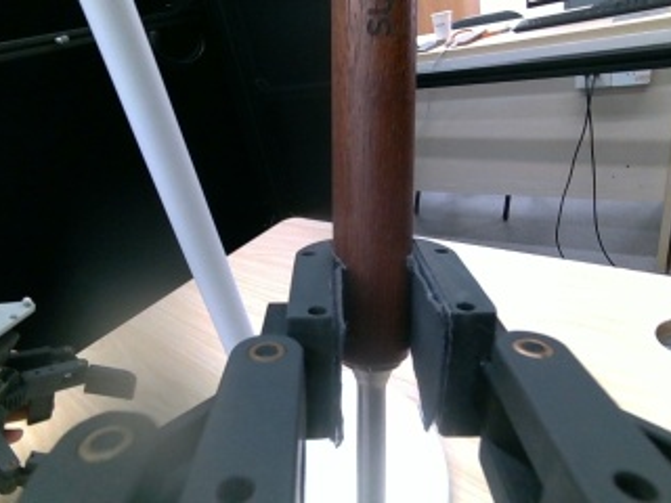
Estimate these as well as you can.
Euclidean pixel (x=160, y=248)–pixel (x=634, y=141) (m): 1.48
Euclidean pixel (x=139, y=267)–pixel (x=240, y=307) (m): 1.39
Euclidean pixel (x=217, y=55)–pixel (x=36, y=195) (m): 0.76
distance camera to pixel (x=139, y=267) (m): 1.49
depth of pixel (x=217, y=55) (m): 1.58
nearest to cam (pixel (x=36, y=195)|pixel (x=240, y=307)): pixel (x=240, y=307)
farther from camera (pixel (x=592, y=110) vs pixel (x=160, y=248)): pixel (x=160, y=248)
